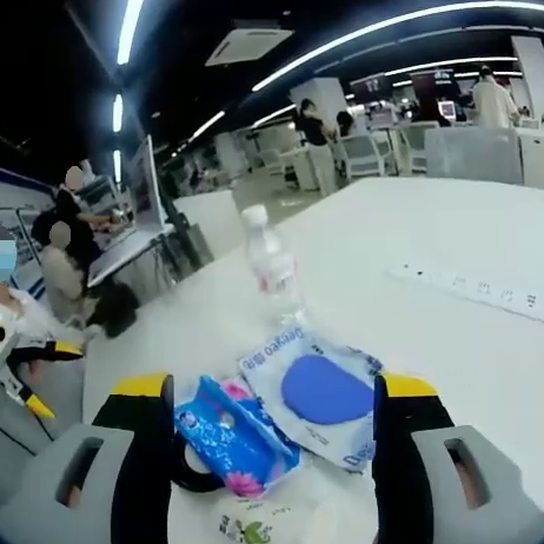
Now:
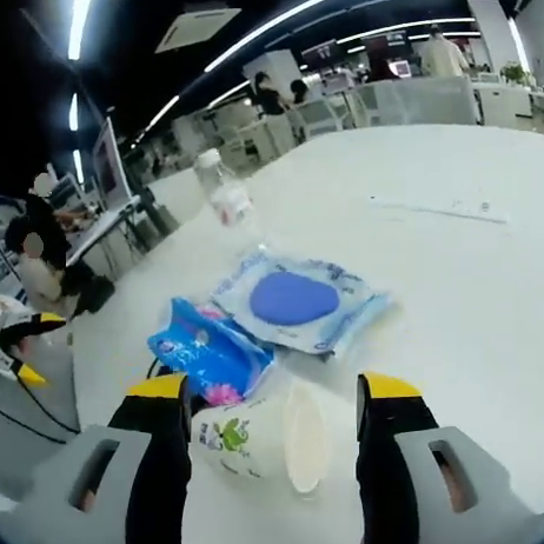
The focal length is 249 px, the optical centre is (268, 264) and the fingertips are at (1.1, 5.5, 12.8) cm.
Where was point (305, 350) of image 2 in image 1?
[334, 461]
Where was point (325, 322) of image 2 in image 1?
[357, 428]
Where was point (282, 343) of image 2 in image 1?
[310, 448]
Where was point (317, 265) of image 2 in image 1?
[355, 353]
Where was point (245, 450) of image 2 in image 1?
out of view
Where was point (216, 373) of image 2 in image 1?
[239, 461]
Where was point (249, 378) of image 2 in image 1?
[271, 469]
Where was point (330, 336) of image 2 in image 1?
[361, 450]
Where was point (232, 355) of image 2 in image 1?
[257, 445]
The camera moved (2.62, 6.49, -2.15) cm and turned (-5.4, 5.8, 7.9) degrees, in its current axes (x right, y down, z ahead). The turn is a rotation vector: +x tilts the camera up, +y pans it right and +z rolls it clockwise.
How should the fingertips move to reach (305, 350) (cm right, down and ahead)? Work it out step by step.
Same point in image 1: (334, 461)
Lens distortion: too large to triangulate
Depth by eye ≈ 18.1 cm
Right of the camera ≈ 2.8 cm
Down from the camera ≈ 6.6 cm
From the fingertips = (right, down, depth) - fingertips = (2.8, 6.6, 18.1) - (1.1, 5.5, 12.8) = (1.7, 1.1, 5.3) cm
Would closing now pinch that exact spot? no
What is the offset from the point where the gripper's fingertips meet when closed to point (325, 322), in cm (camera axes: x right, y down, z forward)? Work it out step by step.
Same point in image 1: (357, 428)
Lens distortion: too large to triangulate
Depth by eye ≈ 21.8 cm
Right of the camera ≈ 5.2 cm
Down from the camera ≈ 5.2 cm
From the fingertips = (right, down, depth) - fingertips = (5.2, 5.2, 21.8) - (1.1, 5.5, 12.8) = (4.1, -0.3, 9.0) cm
Would closing now pinch that exact spot? no
